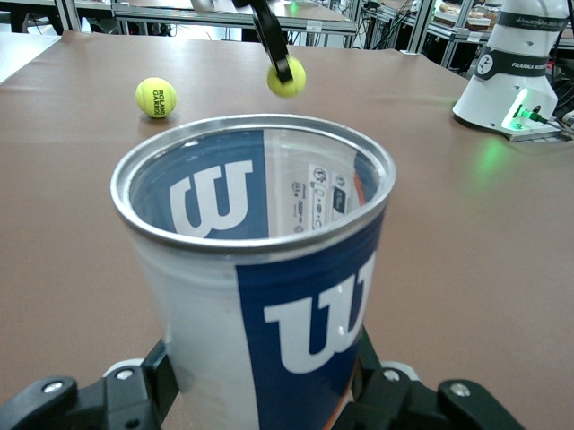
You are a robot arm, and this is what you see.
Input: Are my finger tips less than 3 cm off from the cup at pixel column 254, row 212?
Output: Nope.
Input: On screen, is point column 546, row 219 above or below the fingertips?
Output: Above.
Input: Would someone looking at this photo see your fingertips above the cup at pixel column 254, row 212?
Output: Nope.
